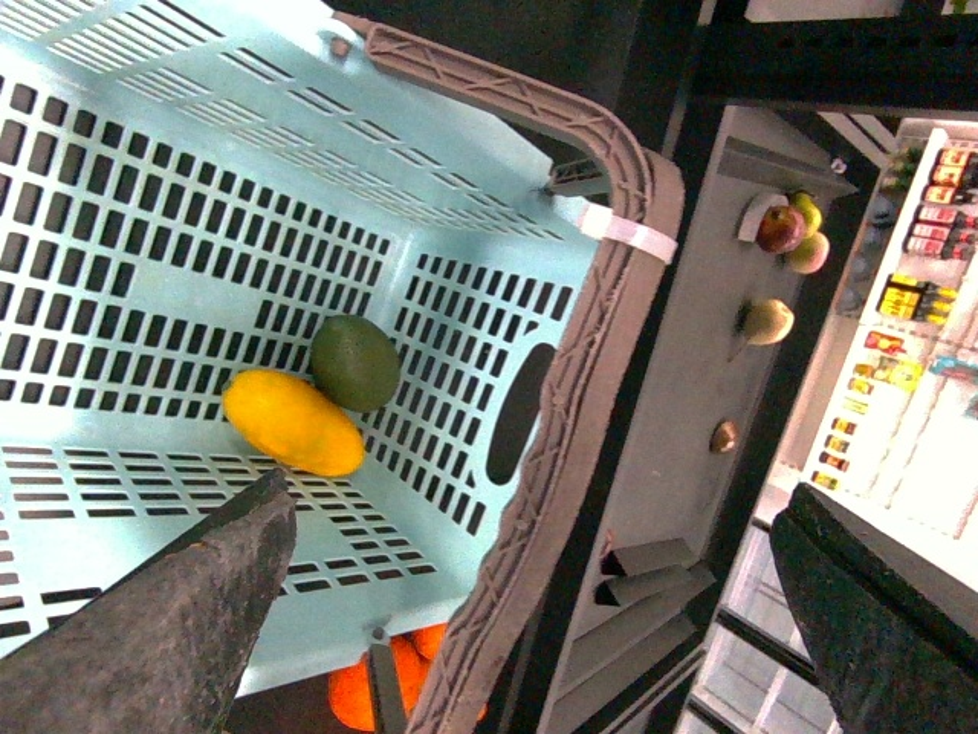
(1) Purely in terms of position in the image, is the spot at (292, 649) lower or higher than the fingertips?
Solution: Lower.
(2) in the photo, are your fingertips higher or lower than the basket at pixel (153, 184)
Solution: Lower.
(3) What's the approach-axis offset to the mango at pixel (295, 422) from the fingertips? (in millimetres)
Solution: 269 mm.
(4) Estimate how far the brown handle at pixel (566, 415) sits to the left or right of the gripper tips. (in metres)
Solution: Right: 0.017 m.
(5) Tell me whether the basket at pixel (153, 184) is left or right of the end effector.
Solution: Left.
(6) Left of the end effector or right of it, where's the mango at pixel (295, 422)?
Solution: Left.
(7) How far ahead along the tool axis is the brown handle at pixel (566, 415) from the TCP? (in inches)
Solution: 3.9 in.
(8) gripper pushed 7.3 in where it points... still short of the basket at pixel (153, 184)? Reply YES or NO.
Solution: YES.
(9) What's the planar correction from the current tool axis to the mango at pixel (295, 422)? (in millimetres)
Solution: Left: 142 mm and down: 173 mm.
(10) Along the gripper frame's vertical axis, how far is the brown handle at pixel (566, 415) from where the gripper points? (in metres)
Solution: Down: 0.052 m.
